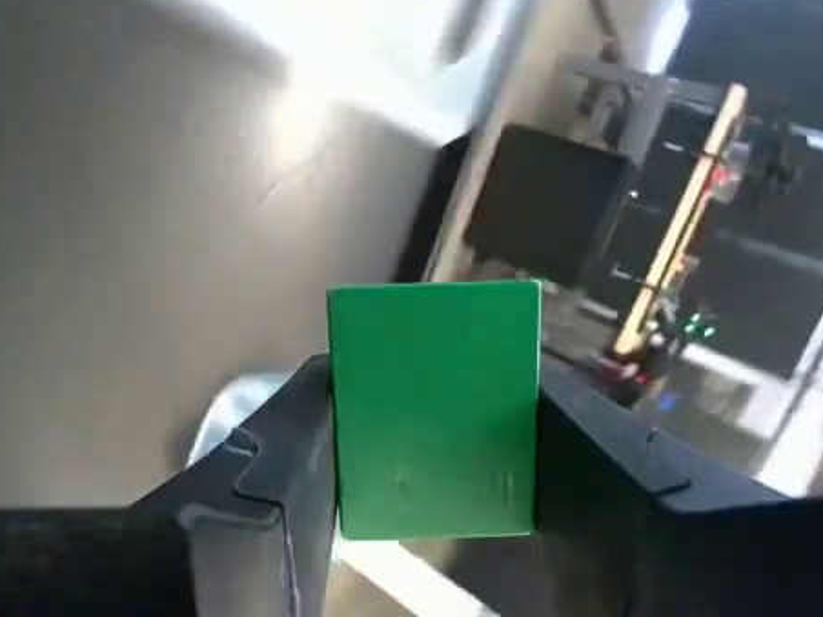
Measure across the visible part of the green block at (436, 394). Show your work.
Actual size ≈ 4.0 cm
Endpoints: (433, 285), (441, 536)
Size in the image = sqrt((441 - 433)^2 + (536 - 285)^2) = 251 px
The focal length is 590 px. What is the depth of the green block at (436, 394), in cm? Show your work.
Depth = focal length * actual size / size in the image = 590 * 4.0 / 251 = 9.4 cm
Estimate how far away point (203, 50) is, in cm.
25.0
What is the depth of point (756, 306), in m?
2.67
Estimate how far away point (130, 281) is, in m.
0.27
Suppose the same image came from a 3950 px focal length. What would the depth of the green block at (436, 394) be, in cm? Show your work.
Depth = focal length * actual size / size in the image = 3950 * 4.0 / 251 = 62.9 cm
